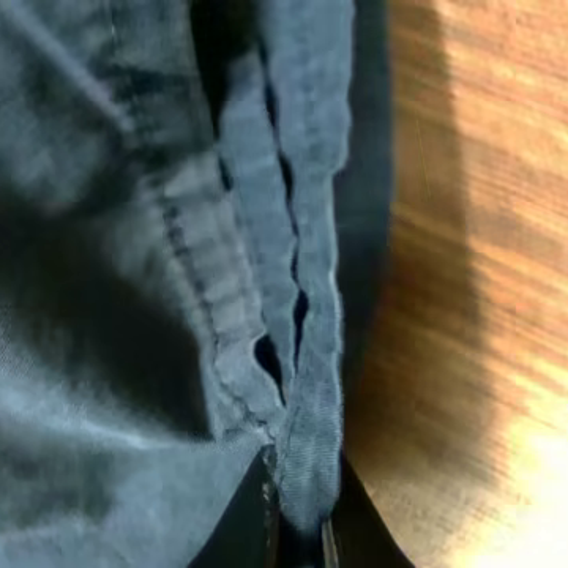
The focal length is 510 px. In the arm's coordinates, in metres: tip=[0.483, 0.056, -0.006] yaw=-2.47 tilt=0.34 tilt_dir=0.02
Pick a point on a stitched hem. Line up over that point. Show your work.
Stitched hem: at (311, 363)
Where the gripper would land: (313, 458)
Error right in the image ≈ 0.001 m
Error up in the image ≈ 0.021 m
Image right, in the arm's axes = (cos(yaw), sin(yaw)) = (cos(-2.47), sin(-2.47)) = (-0.783, -0.622)
Image up, in the arm's axes = (-sin(yaw), cos(yaw)) = (0.622, -0.783)
Move = error right * image right + error up * image up = 0.001 * (-0.783, -0.622) + 0.021 * (0.622, -0.783) = (0.012, -0.017) m
Goal = tip + move = (0.483, 0.056) + (0.012, -0.017) = (0.495, 0.039) m
Length of the move = sqrt(0.012^2 + (-0.017)^2) = 0.021 m
Lined up before moving (within 0.02 m)? 0.021 >= 0.02, so no
